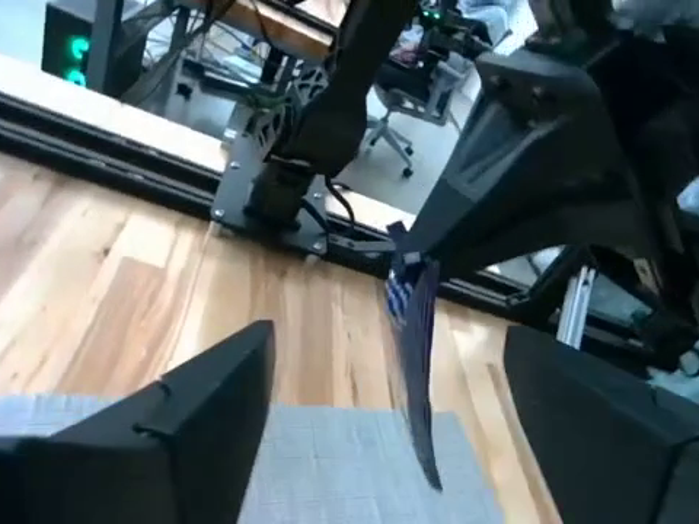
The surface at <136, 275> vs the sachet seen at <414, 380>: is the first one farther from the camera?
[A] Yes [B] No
A
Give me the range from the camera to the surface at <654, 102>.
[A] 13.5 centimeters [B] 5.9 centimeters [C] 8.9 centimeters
A
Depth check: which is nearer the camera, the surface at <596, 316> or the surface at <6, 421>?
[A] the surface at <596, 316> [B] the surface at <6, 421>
B
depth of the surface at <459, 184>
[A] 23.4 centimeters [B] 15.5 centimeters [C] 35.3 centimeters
B
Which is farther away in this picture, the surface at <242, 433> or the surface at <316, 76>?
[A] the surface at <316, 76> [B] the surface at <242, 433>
A
